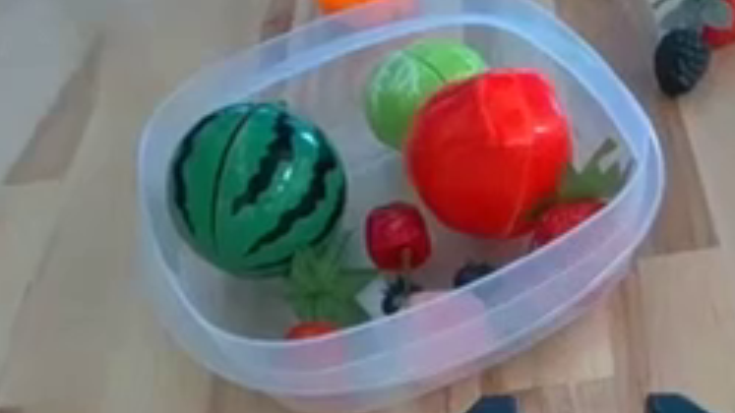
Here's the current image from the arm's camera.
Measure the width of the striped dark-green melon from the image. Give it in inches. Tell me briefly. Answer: Around 2.2 inches across.
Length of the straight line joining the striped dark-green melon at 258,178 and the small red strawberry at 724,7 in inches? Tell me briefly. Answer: About 8.1 inches apart.
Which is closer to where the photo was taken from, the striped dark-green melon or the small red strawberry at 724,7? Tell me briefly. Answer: The striped dark-green melon, it seems.
